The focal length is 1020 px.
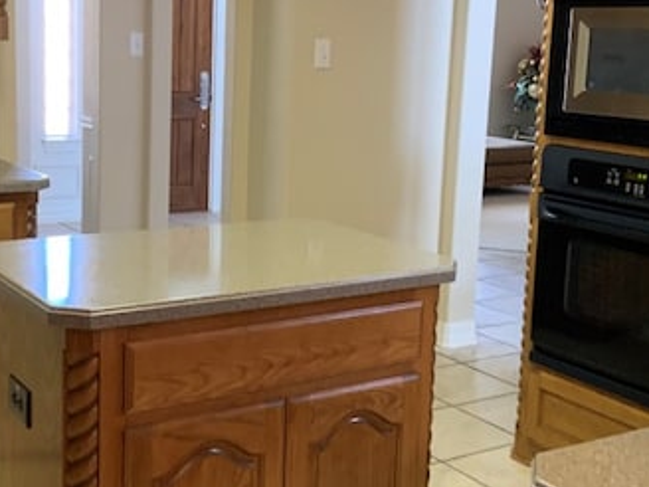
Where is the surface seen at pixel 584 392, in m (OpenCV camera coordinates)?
(0.78, 0.45, 3.11)

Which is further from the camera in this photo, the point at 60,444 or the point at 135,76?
the point at 135,76

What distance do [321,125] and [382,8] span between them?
560mm

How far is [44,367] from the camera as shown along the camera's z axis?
1893mm

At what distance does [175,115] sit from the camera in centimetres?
735

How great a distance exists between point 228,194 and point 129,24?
1506mm

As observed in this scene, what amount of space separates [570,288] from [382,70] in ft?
4.99

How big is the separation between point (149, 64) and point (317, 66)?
162 cm

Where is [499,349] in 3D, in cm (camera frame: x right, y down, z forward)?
(80, 48, 471)

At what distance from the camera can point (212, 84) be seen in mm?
7476

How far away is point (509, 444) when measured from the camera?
3616 millimetres

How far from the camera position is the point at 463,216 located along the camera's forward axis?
181 inches

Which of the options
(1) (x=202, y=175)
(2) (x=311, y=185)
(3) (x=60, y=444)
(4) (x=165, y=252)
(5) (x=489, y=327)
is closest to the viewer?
(3) (x=60, y=444)

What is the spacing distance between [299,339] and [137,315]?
14.6 inches

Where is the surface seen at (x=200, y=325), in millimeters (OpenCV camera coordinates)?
(-232, 153, 1912)

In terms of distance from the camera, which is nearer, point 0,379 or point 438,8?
point 0,379

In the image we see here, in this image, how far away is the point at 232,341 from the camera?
195 cm

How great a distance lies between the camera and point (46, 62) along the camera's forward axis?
276 inches

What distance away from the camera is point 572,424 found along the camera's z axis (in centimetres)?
318

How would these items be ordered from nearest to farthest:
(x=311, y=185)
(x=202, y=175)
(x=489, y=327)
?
(x=311, y=185), (x=489, y=327), (x=202, y=175)

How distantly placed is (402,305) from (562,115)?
45.5 inches

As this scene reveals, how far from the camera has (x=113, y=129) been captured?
17.7 ft

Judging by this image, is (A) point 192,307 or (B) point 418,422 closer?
(A) point 192,307
